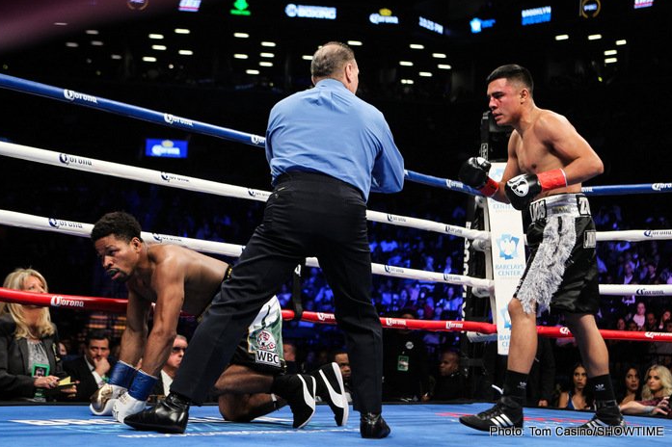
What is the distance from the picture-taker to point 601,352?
2540 mm

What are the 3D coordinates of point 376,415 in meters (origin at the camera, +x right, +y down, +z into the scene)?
(0.11, 0.50, 2.00)

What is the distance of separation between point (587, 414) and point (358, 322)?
1772mm

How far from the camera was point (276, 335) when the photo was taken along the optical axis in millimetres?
2434

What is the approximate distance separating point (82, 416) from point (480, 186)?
1.52 m

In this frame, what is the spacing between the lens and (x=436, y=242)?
45.6 ft

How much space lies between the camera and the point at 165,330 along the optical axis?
2.12 meters

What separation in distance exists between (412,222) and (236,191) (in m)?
0.85

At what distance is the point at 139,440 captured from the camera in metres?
1.70

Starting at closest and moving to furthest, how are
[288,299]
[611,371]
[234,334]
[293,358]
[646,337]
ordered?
[234,334], [646,337], [293,358], [611,371], [288,299]

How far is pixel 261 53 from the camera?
57.0 ft

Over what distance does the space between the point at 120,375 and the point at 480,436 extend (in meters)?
1.09

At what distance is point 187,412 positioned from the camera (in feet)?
6.10

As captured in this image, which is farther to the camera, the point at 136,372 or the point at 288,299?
the point at 288,299

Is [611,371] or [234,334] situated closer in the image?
[234,334]

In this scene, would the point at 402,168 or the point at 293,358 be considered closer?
the point at 402,168

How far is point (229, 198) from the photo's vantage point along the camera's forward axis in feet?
45.9

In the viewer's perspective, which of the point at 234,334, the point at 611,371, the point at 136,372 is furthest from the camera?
the point at 611,371

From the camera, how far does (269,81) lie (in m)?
16.1

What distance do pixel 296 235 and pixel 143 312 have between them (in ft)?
2.53

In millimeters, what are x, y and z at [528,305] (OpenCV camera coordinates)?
(615, 263, 2437)

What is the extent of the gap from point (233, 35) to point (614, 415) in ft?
51.3

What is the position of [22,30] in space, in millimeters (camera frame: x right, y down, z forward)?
(-6049, -3732, 14729)
